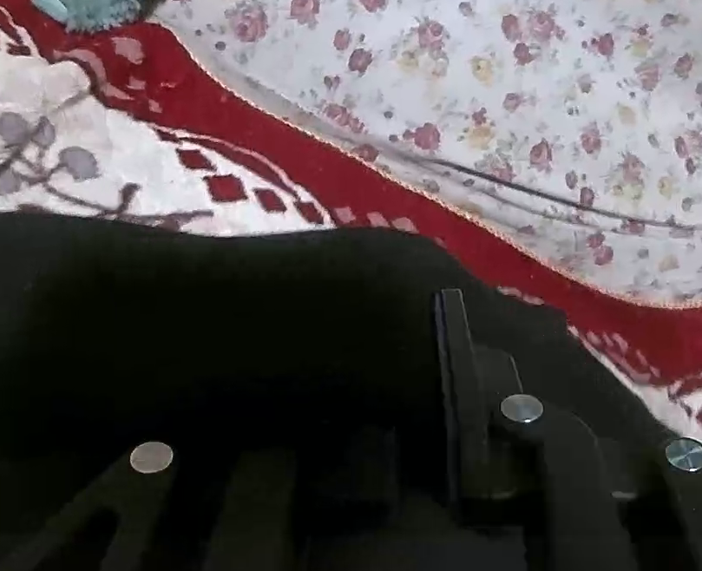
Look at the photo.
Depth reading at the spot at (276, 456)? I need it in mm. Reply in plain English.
From the lens, the spot at (276, 456) is about 81 millimetres away.
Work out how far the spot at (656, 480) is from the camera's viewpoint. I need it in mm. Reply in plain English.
The distance from the camera to the spot at (656, 480) comes out to 67 millimetres.
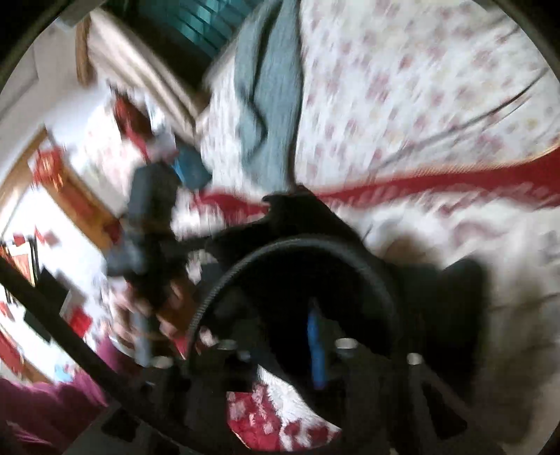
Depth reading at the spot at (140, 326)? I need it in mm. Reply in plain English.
From the lens, the spot at (140, 326) is about 175 millimetres away.
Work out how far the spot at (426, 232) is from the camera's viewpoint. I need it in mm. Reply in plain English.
The distance from the camera to the spot at (426, 232) comes out to 216 millimetres.
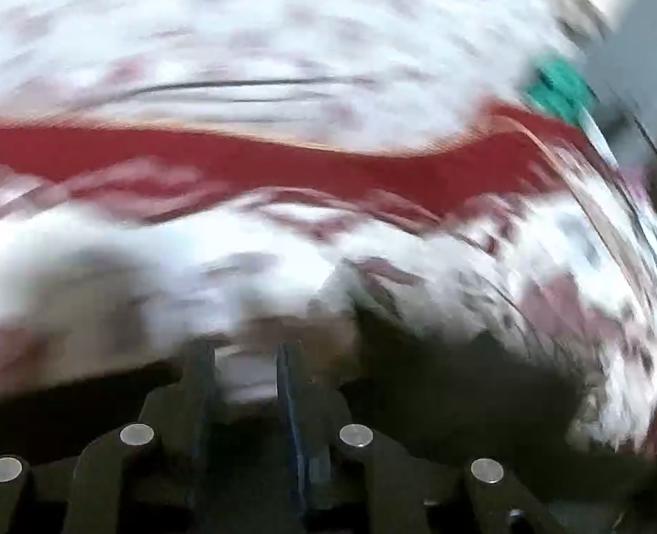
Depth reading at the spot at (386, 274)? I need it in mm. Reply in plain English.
From the lens, the spot at (386, 274) is about 349 millimetres away.
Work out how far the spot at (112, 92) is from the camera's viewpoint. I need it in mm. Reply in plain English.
The distance from the camera to the spot at (112, 92) comes out to 310 millimetres.
